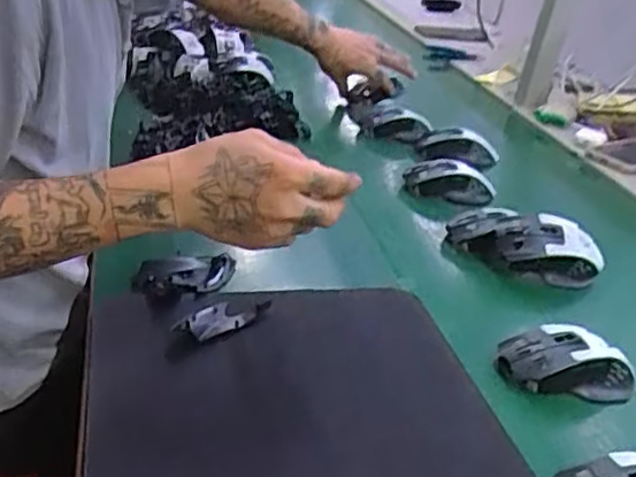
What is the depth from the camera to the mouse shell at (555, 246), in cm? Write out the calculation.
Opposite edges: (499, 233), (604, 267)
Real size across the view ≈ 11.8 cm
Apparent size = √((604 − 499)² + (267 − 233)²) = 110 px
Focal length ≈ 730 px
Depth = focal length × real size ÷ apparent size = 730 × 11.8 ÷ 110 = 78.3 cm
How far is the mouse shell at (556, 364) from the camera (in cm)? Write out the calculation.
Opposite edges: (496, 350), (635, 375)
Real size across the view ≈ 11.8 cm
Apparent size = √((635 − 496)² + (375 − 350)²) = 141 px
Depth = focal length × real size ÷ apparent size = 730 × 11.8 ÷ 141 = 61.1 cm
